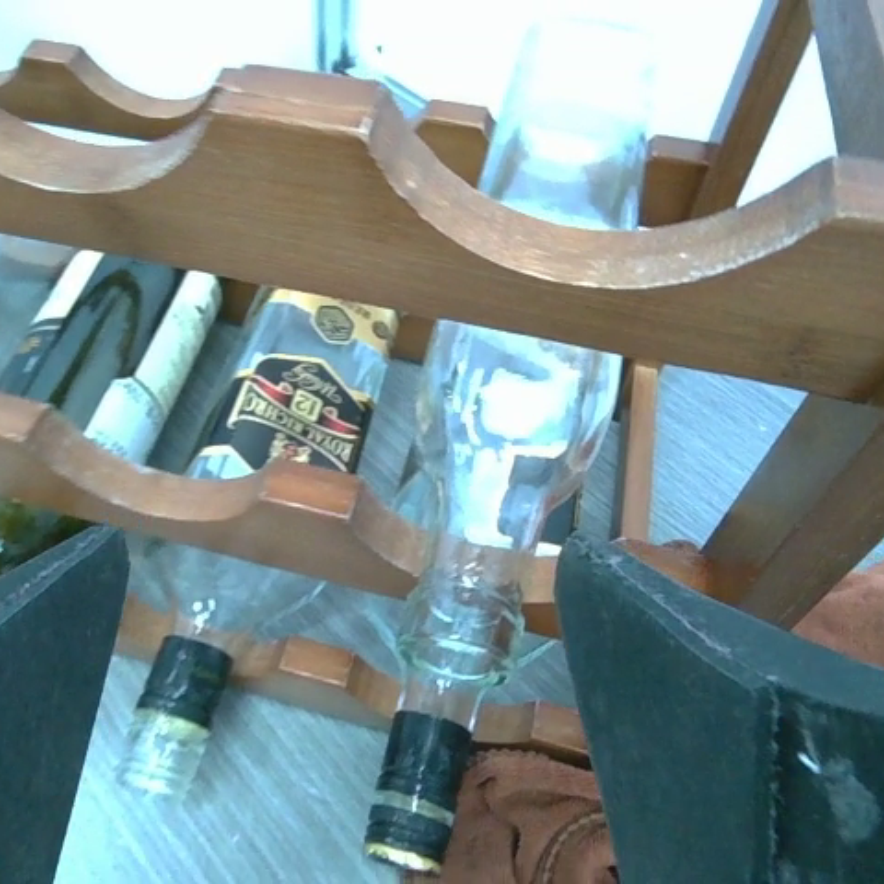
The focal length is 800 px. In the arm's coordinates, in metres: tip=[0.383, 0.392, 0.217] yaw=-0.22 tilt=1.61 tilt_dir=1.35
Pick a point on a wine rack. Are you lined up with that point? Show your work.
Wine rack: at (279, 159)
Where the gripper would land if lowered vertically: (320, 854)
Gap right in the picture ≈ -0.010 m
Gap up in the picture ≈ 0.037 m
Picture right, in the arm's axes = (cos(yaw), sin(yaw)) = (cos(-0.22), sin(-0.22)) = (0.976, -0.218)
Picture up, in the arm's axes = (-sin(yaw), cos(yaw)) = (0.218, 0.976)
Move = gap right × picture right + gap up × picture up = -0.010 × (0.976, -0.218) + 0.037 × (0.218, 0.976) = (-0.002, 0.038) m
New position = tip + move = (0.383, 0.392) + (-0.002, 0.038) = (0.381, 0.430) m
Length of the move = √((-0.002)² + 0.038²) = 0.038 m
Lined up (within 0.02 m)? 0.038 ≥ 0.02, so no
